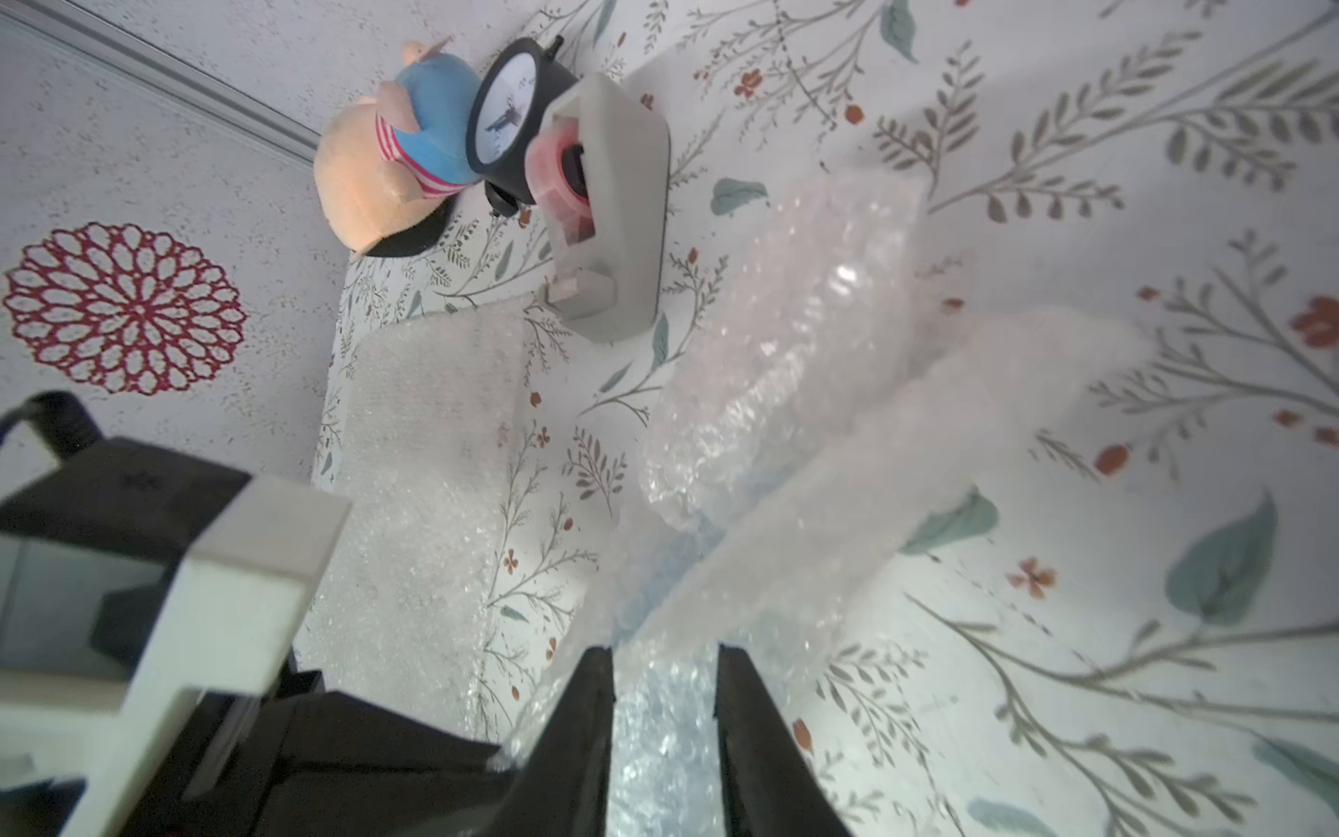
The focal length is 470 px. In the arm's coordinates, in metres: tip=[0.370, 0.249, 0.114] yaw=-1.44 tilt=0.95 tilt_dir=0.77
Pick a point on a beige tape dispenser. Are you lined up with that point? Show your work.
Beige tape dispenser: pixel (615, 210)
Going straight down, the gripper lands at: (838, 619)
Gap right in the image ≈ -0.083 m
Gap up in the image ≈ 0.172 m
Image right, in the arm's axes = (cos(yaw), sin(yaw)) = (cos(-1.44), sin(-1.44)) = (0.130, -0.991)
Image up, in the arm's axes = (-sin(yaw), cos(yaw)) = (0.991, 0.130)
Move = gap right · image right + gap up · image up = -0.083 · (0.130, -0.991) + 0.172 · (0.991, 0.130) = (0.160, 0.105) m
Goal = tip + move = (0.370, 0.249) + (0.160, 0.105) = (0.530, 0.354) m
Distance to move = √(0.160² + 0.105²) = 0.191 m
Lined up (within 0.02 m)? 0.191 ≥ 0.02, so no
